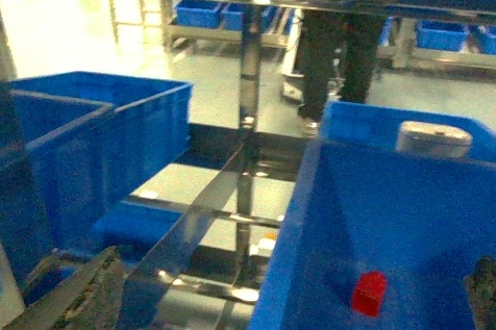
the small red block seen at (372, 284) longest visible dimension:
6 cm
